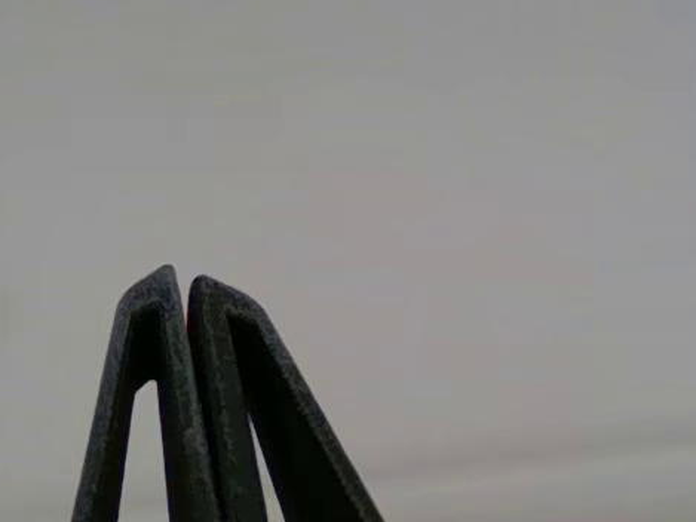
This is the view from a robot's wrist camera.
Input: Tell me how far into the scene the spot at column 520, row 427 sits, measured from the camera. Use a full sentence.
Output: The spot at column 520, row 427 has a depth from the camera of 11.0 in.
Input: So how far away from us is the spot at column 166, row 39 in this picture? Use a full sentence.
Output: From the lens, the spot at column 166, row 39 is about 14.4 in away.
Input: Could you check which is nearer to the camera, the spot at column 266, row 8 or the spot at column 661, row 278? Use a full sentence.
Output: Depth-wise, of the spot at column 266, row 8 and the spot at column 661, row 278, the nearer is the spot at column 661, row 278.
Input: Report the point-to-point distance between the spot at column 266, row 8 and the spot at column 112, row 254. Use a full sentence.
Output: The Euclidean distance from the spot at column 266, row 8 to the spot at column 112, row 254 measures 5.5 in.
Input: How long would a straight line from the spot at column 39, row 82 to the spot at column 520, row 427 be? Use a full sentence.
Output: The segment joining the spot at column 39, row 82 and the spot at column 520, row 427 has a length of 8.0 in.
